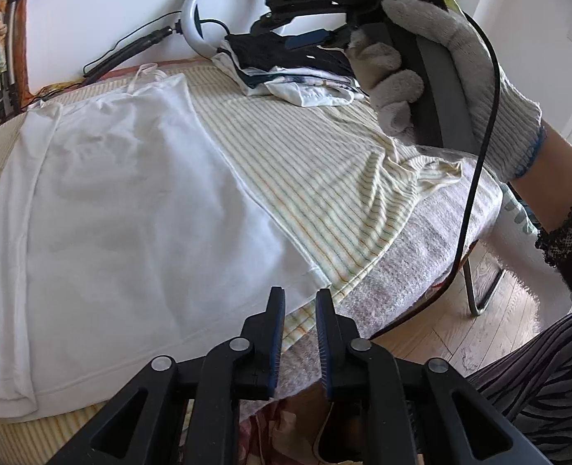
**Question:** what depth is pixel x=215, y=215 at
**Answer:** About 179 mm from the camera.

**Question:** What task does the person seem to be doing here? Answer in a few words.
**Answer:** Handling or folding laundry

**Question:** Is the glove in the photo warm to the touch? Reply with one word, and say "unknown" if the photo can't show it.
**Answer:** Unknown

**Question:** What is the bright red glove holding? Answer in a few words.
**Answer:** The glove is grey; it holds a black device

